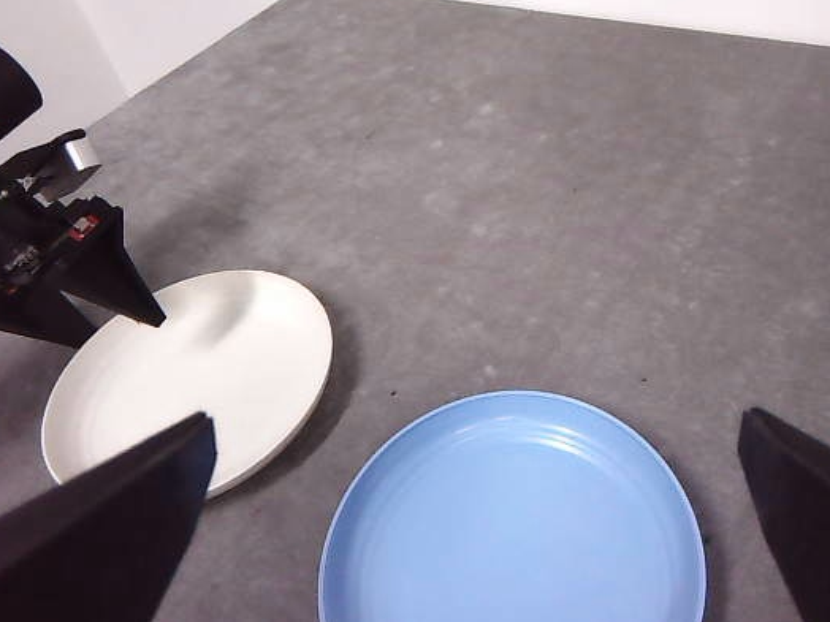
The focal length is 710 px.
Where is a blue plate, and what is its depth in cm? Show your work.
Location: (515, 518)
Endpoints: (335, 517), (692, 517)
Span in the image = 692 - 335 = 357 px
Actual span ~ 19.2 cm
Depth = focal length * actual span / span in the image = 710 * 19.2 / 357 = 38.2 cm
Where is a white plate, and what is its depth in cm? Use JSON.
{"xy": [239, 350], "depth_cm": 52.2}
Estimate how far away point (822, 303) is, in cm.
48.4
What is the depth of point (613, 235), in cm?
56.1
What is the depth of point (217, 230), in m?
0.644
